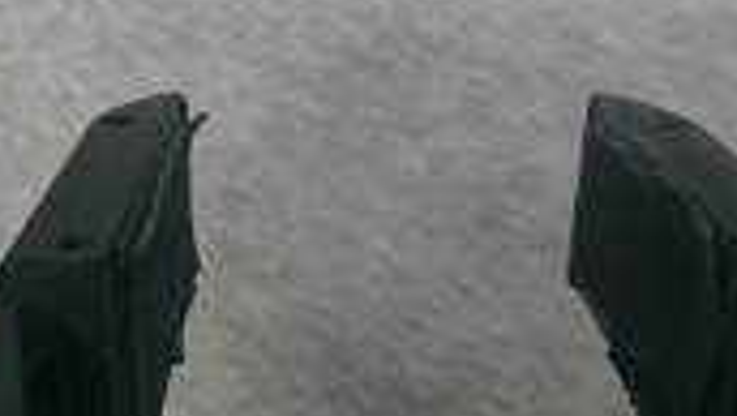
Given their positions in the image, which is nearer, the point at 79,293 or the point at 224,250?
the point at 79,293

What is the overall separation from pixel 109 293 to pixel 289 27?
0.385 feet

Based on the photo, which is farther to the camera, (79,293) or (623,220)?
(623,220)

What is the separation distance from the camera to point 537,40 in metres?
0.179

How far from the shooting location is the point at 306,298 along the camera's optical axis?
154 mm

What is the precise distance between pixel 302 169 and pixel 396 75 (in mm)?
27

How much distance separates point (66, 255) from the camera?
72mm

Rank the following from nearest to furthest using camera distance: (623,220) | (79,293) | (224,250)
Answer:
(79,293) < (623,220) < (224,250)

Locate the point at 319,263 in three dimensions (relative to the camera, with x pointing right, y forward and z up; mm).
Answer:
(-9, 157, -9)

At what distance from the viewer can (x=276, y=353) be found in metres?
0.149

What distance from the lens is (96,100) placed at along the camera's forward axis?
17.6 cm

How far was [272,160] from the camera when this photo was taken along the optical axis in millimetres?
167

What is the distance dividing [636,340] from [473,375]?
5.6 centimetres

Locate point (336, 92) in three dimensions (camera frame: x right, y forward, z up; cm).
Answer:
(-0.6, 17.4, 2.2)

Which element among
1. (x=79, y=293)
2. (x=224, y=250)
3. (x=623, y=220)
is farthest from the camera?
(x=224, y=250)

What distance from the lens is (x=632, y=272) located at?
0.306ft

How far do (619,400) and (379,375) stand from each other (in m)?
0.036

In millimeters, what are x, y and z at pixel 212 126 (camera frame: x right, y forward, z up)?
(-29, 172, 15)

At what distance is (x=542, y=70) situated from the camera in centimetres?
17.5

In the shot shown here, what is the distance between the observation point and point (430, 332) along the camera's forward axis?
15.0 centimetres

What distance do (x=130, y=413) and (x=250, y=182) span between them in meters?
0.090
